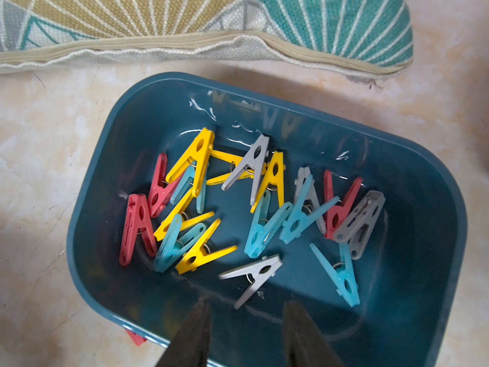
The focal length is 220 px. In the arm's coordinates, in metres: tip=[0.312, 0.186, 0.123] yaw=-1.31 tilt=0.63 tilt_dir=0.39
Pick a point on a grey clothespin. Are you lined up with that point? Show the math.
Grey clothespin: at (260, 269)
Going straight down, the gripper lands at: (255, 276)
Gap right in the picture ≈ 0.004 m
Gap up in the picture ≈ 0.005 m
Picture right, in the arm's axes = (cos(yaw), sin(yaw)) = (cos(-1.31), sin(-1.31)) = (0.258, -0.966)
Picture up, in the arm's axes = (-sin(yaw), cos(yaw)) = (0.966, 0.258)
Move = gap right × picture right + gap up × picture up = 0.004 × (0.258, -0.966) + 0.005 × (0.966, 0.258) = (0.006, -0.003) m
New position = tip + move = (0.312, 0.186) + (0.006, -0.003) = (0.318, 0.183) m
Distance to move = √(0.006² + (-0.003)²) = 0.007 m
Lined up (within 0.02 m)? 0.007 < 0.02, so yes
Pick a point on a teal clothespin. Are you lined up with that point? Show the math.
Teal clothespin: at (298, 221)
Going straight down, the gripper lands at: (255, 276)
Gap right in the picture ≈ 0.036 m
Gap up in the picture ≈ 0.044 m
Picture right, in the arm's axes = (cos(yaw), sin(yaw)) = (cos(-1.31), sin(-1.31)) = (0.258, -0.966)
Picture up, in the arm's axes = (-sin(yaw), cos(yaw)) = (0.966, 0.258)
Move = gap right × picture right + gap up × picture up = 0.036 × (0.258, -0.966) + 0.044 × (0.966, 0.258) = (0.052, -0.023) m
New position = tip + move = (0.312, 0.186) + (0.052, -0.023) = (0.364, 0.163) m
Distance to move = √(0.052² + (-0.023)²) = 0.057 m
Lined up (within 0.02 m)? 0.057 ≥ 0.02, so no
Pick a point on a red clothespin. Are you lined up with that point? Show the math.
Red clothespin: at (136, 218)
Going straight down, the gripper lands at: (255, 276)
Gap right in the picture ≈ -0.103 m
Gap up in the picture ≈ 0.044 m
Picture right, in the arm's axes = (cos(yaw), sin(yaw)) = (cos(-1.31), sin(-1.31)) = (0.258, -0.966)
Picture up, in the arm's axes = (-sin(yaw), cos(yaw)) = (0.966, 0.258)
Move = gap right × picture right + gap up × picture up = -0.103 × (0.258, -0.966) + 0.044 × (0.966, 0.258) = (0.016, 0.111) m
New position = tip + move = (0.312, 0.186) + (0.016, 0.111) = (0.328, 0.297) m
Distance to move = √(0.016² + 0.111²) = 0.112 m
Lined up (within 0.02 m)? 0.112 ≥ 0.02, so no
